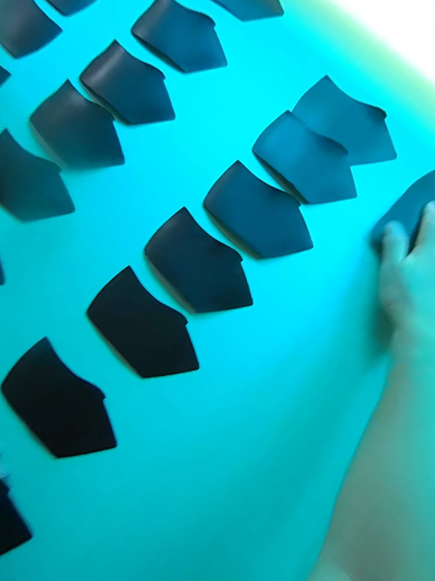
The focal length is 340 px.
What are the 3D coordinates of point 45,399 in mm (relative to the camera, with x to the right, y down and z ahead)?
(-182, 115, 366)

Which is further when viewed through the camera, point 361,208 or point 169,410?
point 361,208

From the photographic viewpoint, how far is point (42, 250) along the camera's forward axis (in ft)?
1.300

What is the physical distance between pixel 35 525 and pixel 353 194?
489mm

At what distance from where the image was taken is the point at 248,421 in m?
0.350

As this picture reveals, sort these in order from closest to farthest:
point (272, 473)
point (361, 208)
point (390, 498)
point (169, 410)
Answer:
point (390, 498)
point (272, 473)
point (169, 410)
point (361, 208)

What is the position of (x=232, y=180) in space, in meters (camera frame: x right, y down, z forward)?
(0.018, -0.132, 0.404)

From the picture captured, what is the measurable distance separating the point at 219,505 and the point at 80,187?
0.371m

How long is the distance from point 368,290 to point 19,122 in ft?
1.521

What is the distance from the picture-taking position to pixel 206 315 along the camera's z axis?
1.236 feet

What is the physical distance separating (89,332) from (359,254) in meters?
0.315

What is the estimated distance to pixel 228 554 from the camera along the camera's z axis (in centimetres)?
29.9

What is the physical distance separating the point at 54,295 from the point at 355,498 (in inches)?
13.56

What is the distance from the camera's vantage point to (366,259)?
0.385 meters

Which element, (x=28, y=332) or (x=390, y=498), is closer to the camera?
(x=390, y=498)

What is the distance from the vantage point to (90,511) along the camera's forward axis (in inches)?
13.52

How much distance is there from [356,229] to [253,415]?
0.238 m

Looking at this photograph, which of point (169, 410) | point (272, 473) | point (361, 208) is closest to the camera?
point (272, 473)

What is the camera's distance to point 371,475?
26.1 cm

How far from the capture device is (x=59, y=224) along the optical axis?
400 mm

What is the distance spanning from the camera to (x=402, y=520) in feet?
0.763

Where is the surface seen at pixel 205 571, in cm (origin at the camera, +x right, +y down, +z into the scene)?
(-1.0, 23.7, 29.7)
